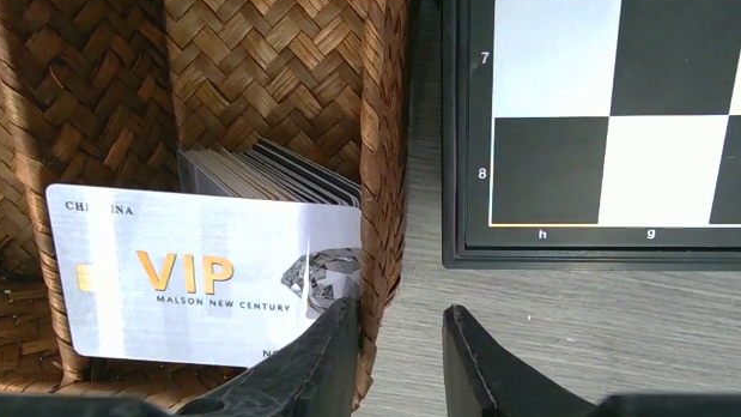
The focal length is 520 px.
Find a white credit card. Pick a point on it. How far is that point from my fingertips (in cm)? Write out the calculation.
Where the fingertips would meet: pixel (398, 311), depth ≈ 14.9 cm
White credit card: pixel (188, 267), depth ≈ 14.6 cm
Forward = object depth - fingertip depth = 14.6 - 14.9 = -0.3 cm
Right of the fingertips ≈ -5.9 cm
Down from the fingertips ≈ -1.3 cm
Total distance = √(forward² + right² + down²) = √((-0.3)² + (-5.9)² + (-1.3)²) = 6.0 cm
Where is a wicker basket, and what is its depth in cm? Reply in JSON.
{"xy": [115, 64], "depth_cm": 16.7}
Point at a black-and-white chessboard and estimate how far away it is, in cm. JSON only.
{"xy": [679, 95], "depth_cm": 15.6}
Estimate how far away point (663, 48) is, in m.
0.15
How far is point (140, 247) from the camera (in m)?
0.14
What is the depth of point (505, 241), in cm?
17.6
